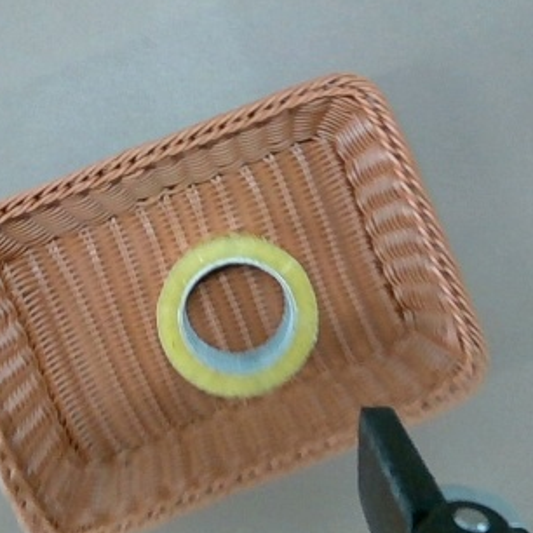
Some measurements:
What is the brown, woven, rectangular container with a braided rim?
Basket

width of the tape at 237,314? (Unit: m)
0.116 m

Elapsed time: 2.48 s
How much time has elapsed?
The elapsed time is 2.48 s.

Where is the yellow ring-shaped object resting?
Inside the woven basket

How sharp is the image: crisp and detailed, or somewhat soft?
The image is somewhat soft and low in resolution.

